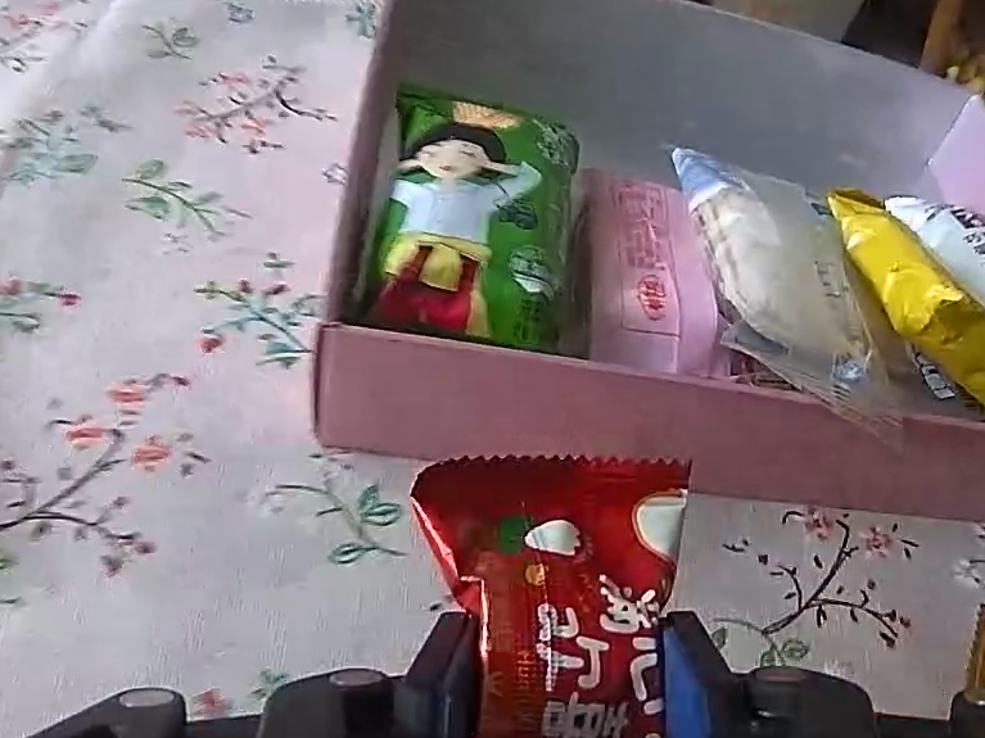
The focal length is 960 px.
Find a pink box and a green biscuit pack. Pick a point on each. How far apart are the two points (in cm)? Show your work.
Pink box: pixel (641, 72), depth ≈ 35.7 cm
Green biscuit pack: pixel (478, 222), depth ≈ 23.0 cm
Difference in the image plane ≈ 10.1 cm
Depth difference = 35.7 - 23.0 = 12.7 cm
Distance = √(difference in the image plane² + depth difference²) = √(10.1² + 12.7²) = 16.2 cm
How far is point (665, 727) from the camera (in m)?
0.133
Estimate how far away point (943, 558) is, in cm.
26.6
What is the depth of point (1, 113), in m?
0.281
